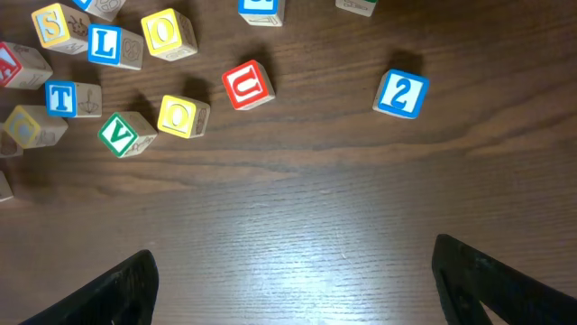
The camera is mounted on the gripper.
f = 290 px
If a zoomed-in crop is centered on the yellow block @ x=49, y=18 and I want it on the yellow cube @ x=169, y=32 instead, which way do I slide the crop, right or left?
right

From the camera's view, to catch the yellow cube @ x=169, y=32 before it topples sideways into the yellow block @ x=49, y=18, put the support on its right or left side?
left

